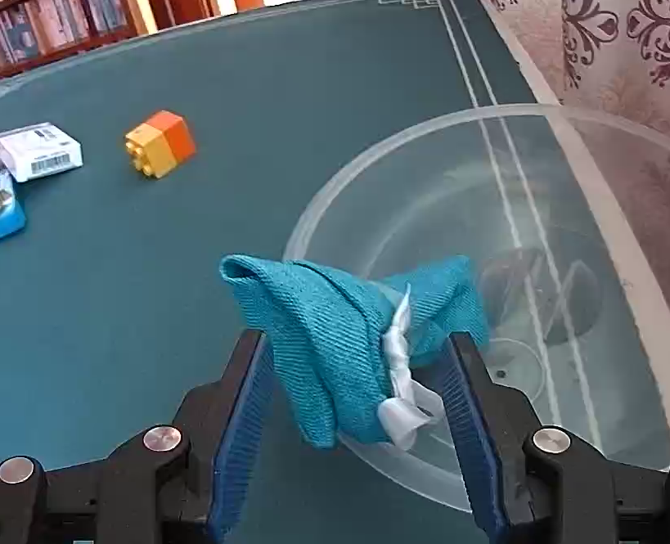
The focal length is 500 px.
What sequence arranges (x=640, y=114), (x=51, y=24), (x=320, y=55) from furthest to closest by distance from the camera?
(x=51, y=24) > (x=320, y=55) > (x=640, y=114)

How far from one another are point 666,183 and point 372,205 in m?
0.161

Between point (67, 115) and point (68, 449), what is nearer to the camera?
point (68, 449)

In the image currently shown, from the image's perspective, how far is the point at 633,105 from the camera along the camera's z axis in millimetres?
283

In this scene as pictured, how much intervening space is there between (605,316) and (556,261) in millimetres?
40

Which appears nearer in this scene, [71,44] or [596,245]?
[596,245]

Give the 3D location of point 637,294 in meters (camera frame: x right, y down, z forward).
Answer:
(0.141, 0.014, 0.207)

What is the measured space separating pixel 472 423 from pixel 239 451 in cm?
4.3

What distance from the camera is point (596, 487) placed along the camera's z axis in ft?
0.214

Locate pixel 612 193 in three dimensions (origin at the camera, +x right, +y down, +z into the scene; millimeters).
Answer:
(156, -41, 250)

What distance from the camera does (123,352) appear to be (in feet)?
0.817

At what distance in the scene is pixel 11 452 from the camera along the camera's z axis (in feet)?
0.701

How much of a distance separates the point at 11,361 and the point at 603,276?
33.0 centimetres

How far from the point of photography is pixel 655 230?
0.744 feet

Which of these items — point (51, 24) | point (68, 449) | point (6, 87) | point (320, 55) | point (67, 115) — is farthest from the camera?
point (51, 24)

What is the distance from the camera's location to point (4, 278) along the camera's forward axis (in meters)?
0.314

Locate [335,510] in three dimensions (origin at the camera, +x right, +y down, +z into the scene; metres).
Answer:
(0.000, 0.091, 0.176)

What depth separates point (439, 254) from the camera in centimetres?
25.0

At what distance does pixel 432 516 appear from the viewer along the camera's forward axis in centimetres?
16.7

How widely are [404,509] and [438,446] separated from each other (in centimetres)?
2.8

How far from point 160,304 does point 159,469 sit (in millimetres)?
206

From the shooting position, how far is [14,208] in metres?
0.346
